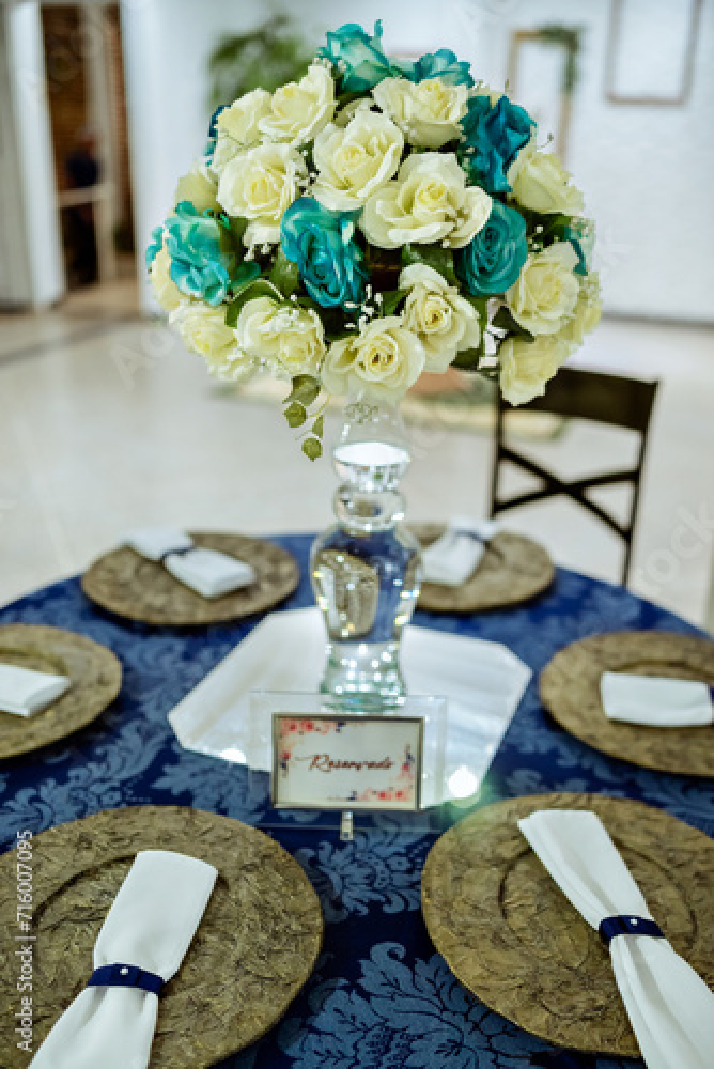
measured depth of the flower arrangement near (375,234): 1.41 metres.
nearer to lens (the spot at pixel (601,916) / the woven gold charger plate near (176,599)): The spot at pixel (601,916).
measured depth of the table card holder near (349,762): 1.51 metres.
